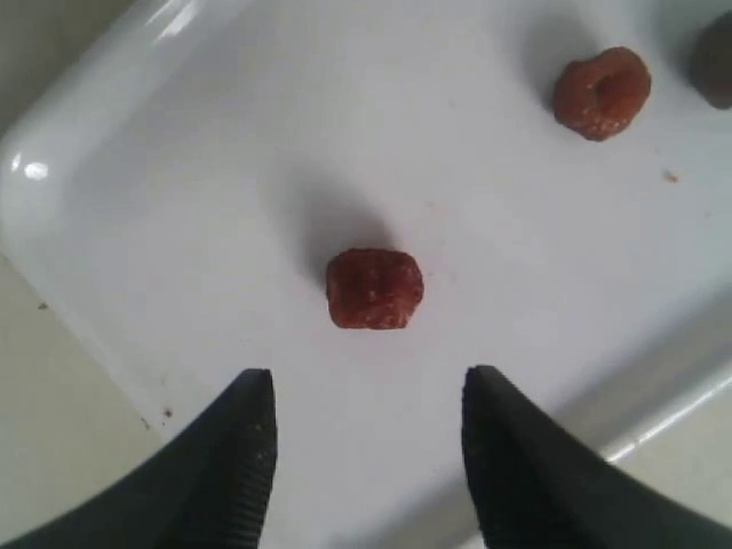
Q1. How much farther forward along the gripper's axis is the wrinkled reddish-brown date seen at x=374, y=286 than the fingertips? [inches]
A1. 1.7 inches.

